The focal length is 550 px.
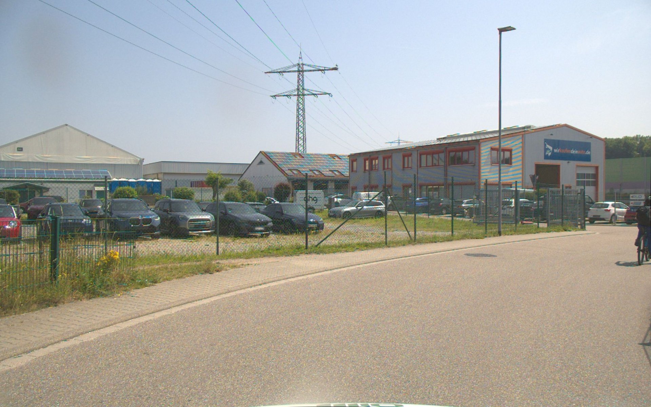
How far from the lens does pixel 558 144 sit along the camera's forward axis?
58.2 metres

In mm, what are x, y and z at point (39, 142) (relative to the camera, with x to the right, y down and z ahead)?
(-39470, -7453, 74162)

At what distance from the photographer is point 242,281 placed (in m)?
9.46

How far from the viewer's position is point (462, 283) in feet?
33.0

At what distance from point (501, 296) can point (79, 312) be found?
6200 mm

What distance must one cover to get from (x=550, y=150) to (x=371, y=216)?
2677 centimetres

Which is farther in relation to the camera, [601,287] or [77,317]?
[601,287]

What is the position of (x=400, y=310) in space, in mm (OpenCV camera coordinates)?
(968, 1446, 7553)

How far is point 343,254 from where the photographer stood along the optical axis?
1356 centimetres

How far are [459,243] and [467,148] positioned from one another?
3744 cm

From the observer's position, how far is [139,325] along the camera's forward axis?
20.9ft

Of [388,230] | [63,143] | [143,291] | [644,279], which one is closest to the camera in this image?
[143,291]

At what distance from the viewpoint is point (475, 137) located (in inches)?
2296

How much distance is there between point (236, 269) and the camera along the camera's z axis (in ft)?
35.4

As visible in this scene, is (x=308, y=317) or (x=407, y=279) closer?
(x=308, y=317)

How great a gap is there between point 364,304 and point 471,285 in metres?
2.75

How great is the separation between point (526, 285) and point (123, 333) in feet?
23.1

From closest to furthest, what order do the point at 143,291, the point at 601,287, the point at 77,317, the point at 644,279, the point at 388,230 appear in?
the point at 77,317 < the point at 143,291 < the point at 601,287 < the point at 644,279 < the point at 388,230

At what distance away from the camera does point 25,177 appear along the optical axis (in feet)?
203

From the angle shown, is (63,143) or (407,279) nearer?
(407,279)

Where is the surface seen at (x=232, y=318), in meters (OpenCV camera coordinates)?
(-1.23, 1.41, 6.84)

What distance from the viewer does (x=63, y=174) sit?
6513cm

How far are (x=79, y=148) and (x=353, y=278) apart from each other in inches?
2995
